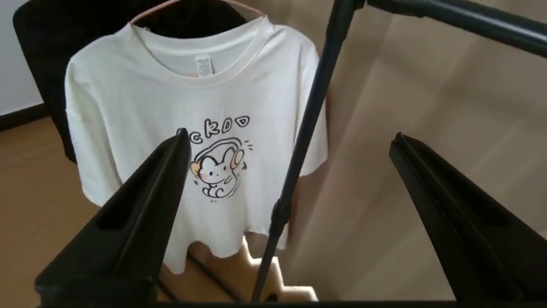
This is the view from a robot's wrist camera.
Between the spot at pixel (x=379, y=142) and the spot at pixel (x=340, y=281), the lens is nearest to the spot at pixel (x=379, y=142).
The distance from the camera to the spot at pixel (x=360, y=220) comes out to 79 cm.
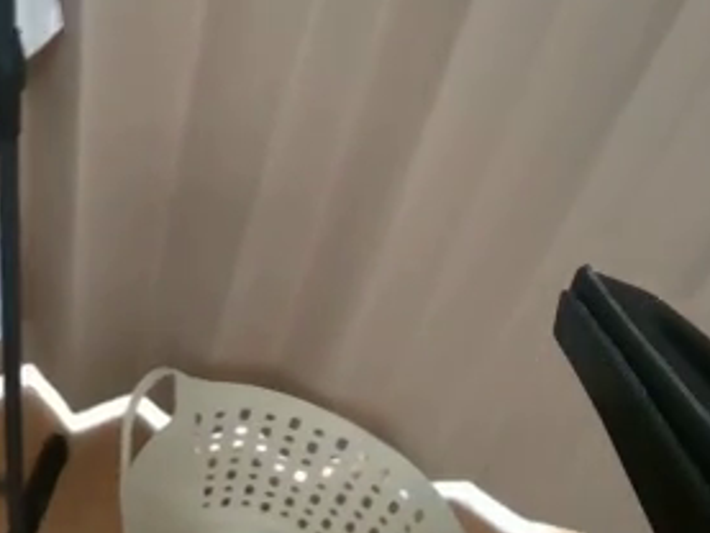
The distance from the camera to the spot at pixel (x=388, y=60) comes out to 96 cm.
